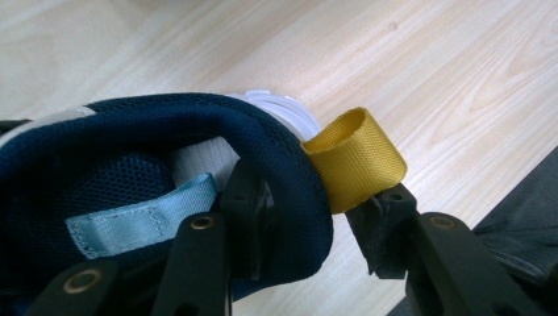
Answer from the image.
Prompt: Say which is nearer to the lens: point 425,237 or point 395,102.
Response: point 425,237

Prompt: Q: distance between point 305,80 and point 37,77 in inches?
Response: 6 in

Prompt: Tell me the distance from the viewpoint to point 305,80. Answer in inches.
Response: 7 in

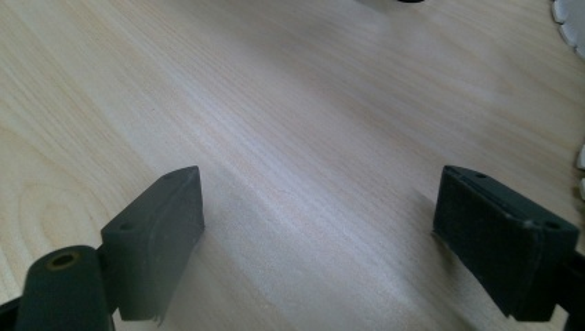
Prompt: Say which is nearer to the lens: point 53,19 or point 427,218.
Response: point 427,218

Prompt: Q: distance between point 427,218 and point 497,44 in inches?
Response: 4 in

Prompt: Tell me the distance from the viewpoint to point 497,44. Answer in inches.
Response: 6 in

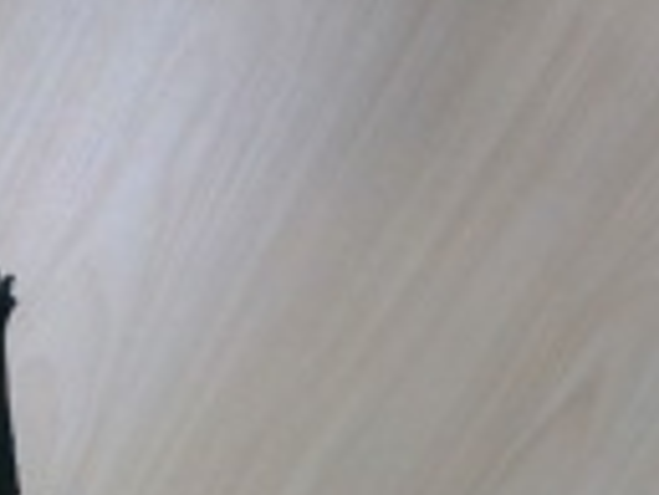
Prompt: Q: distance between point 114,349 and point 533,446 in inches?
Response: 6 in

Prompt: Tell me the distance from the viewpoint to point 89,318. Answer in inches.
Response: 16 in

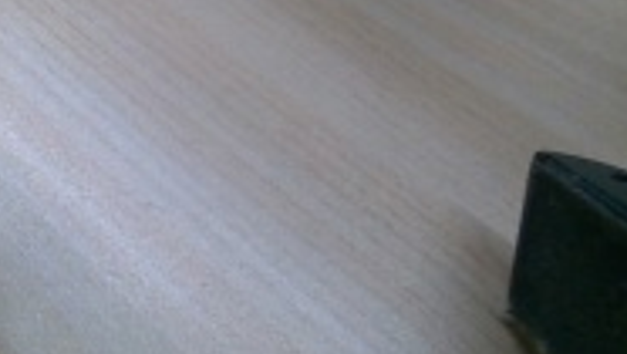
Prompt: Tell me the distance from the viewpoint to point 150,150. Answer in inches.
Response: 4 in

